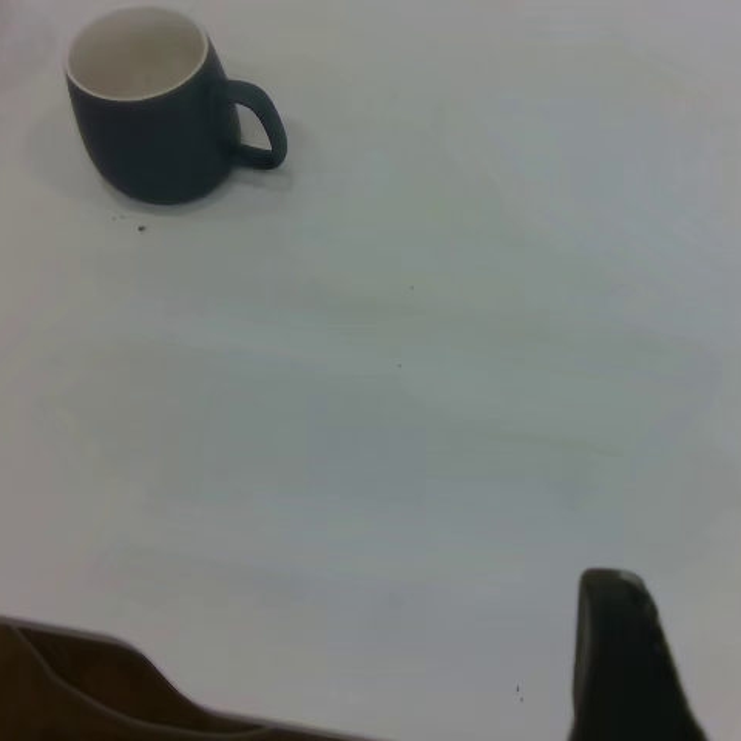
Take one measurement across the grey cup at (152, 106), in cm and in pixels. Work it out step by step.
True span ~ 9.4 cm
Endpoints: (80, 136), (226, 76)
Span in pixels = sqrt((226 - 80)**2 + (136 - 76)**2) = 158 px
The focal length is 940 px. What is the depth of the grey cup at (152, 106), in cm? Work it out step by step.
Distance from the camera = focal length * true span / span in pixels = 940 * 9.4 / 158 = 55.9 cm
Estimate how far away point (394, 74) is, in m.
0.637
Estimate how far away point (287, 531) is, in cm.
48.3
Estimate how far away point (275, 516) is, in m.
0.487
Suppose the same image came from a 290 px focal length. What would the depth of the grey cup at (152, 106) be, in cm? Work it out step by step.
Distance from the camera = focal length * true span / span in pixels = 290 * 9.4 / 158 = 17.3 cm
